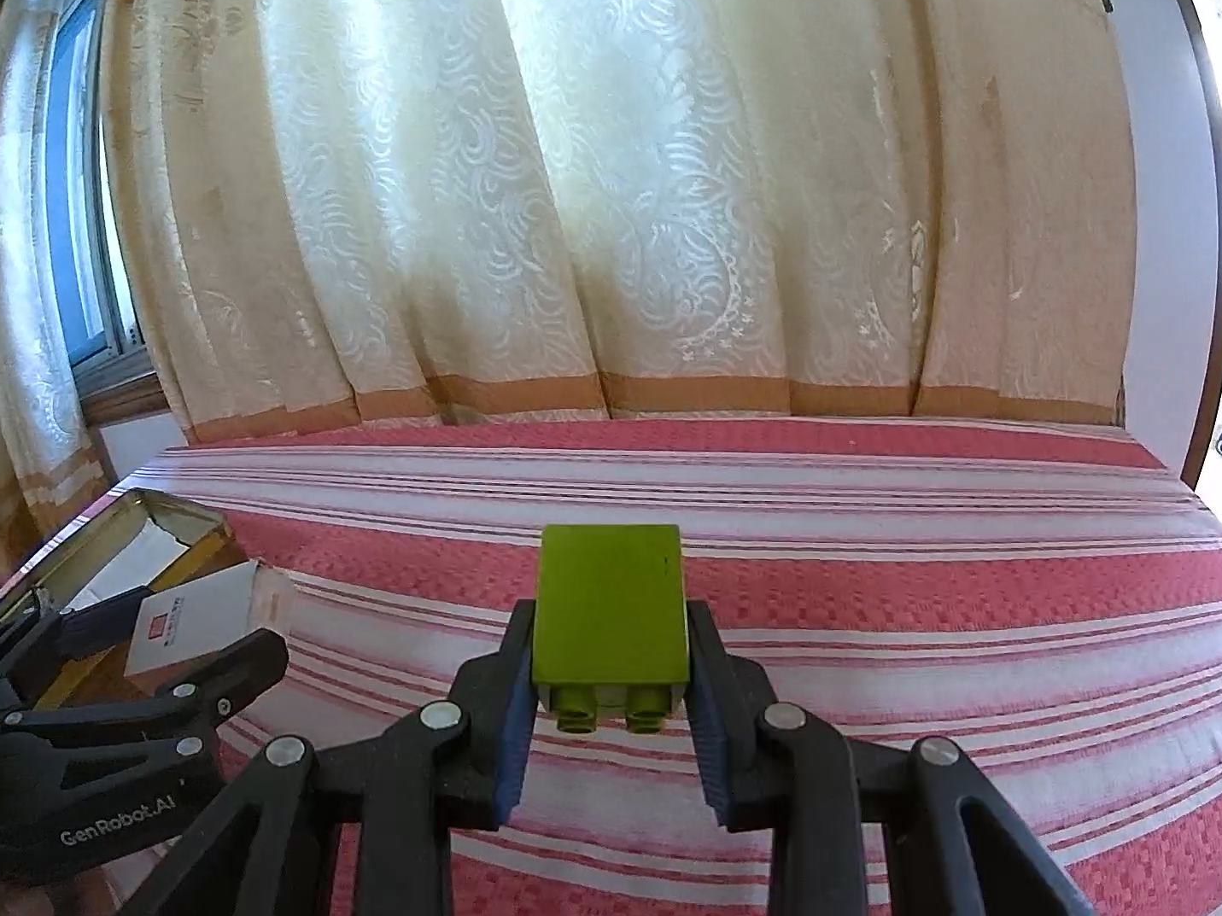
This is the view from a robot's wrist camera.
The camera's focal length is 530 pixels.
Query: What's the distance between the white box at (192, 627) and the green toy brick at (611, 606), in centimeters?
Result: approximately 15.6 cm
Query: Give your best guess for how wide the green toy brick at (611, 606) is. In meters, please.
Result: approximately 0.031 m
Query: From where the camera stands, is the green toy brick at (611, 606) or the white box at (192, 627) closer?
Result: the green toy brick
